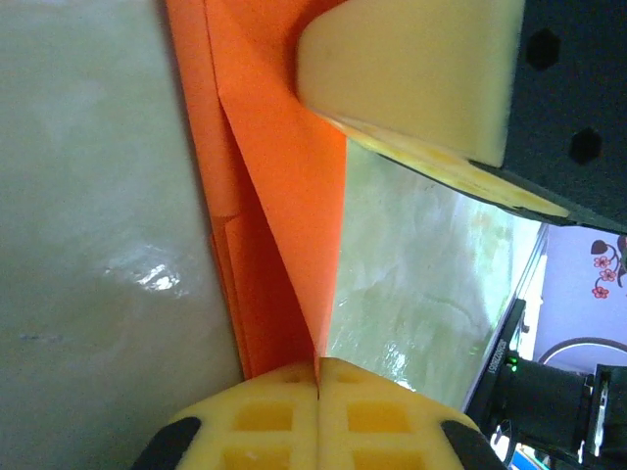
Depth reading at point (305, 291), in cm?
8.6 cm.
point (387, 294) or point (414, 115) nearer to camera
Point (414, 115).
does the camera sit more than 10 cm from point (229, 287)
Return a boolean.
False
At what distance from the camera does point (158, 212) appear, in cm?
6.0 cm.
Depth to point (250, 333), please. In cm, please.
7.9 cm.
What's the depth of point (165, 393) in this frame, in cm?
6.7 cm.
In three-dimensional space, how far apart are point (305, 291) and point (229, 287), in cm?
1.9 cm.
